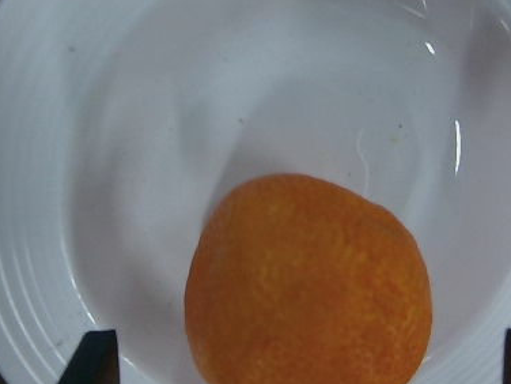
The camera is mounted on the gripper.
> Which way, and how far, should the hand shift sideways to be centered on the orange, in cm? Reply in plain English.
Just about 0.2 cm to the right.
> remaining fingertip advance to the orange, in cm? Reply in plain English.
1.1 cm.
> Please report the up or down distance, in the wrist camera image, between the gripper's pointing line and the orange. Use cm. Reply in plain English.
0.6 cm up.
